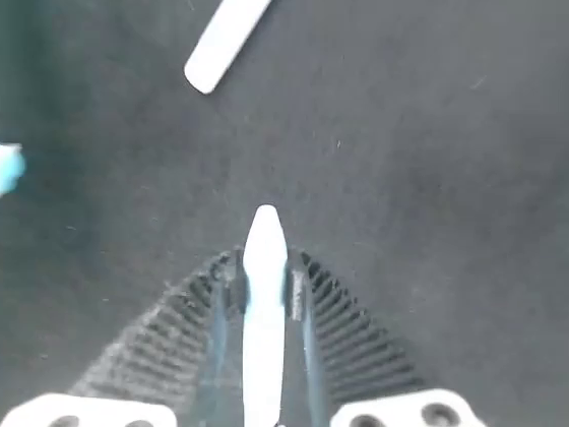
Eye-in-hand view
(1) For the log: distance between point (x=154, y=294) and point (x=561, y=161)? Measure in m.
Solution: 0.213 m
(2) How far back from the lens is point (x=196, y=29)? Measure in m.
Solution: 0.207 m
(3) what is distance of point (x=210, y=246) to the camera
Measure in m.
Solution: 0.227 m
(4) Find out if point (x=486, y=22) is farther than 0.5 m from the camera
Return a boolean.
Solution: false
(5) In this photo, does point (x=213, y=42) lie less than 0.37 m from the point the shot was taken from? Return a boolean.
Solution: true
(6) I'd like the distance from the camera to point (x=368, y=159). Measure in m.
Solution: 0.221 m
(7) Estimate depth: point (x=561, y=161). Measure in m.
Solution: 0.225 m
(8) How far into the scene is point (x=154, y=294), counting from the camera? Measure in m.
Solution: 0.230 m
